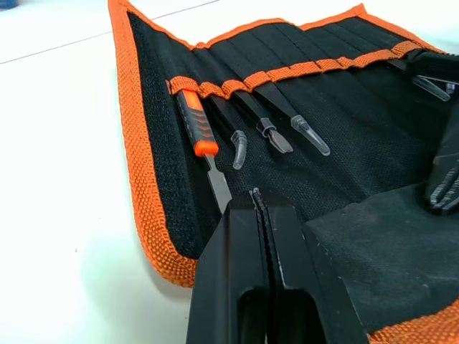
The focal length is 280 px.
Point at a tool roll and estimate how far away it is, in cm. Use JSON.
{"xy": [356, 195], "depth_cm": 11.6}
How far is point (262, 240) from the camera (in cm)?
6.9
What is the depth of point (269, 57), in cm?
17.7
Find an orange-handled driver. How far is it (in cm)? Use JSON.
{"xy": [199, 132], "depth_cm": 12.5}
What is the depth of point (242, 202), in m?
0.08
